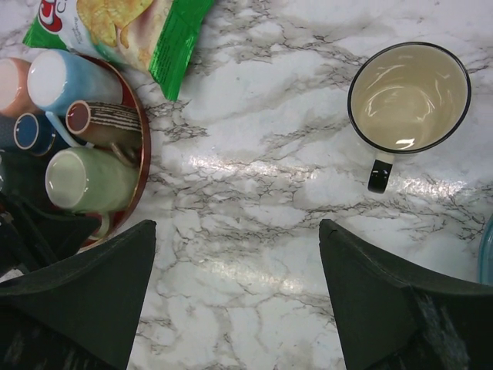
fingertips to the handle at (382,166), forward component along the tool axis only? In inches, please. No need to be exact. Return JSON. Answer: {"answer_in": 4}
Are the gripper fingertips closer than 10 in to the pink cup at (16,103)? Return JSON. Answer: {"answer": false}
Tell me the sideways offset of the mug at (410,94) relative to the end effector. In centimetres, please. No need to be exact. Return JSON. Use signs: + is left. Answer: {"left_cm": -17}
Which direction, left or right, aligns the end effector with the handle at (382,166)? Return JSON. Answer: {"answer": "right"}
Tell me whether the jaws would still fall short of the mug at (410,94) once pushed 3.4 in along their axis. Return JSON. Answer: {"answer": true}
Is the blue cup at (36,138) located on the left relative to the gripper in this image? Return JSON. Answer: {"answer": true}
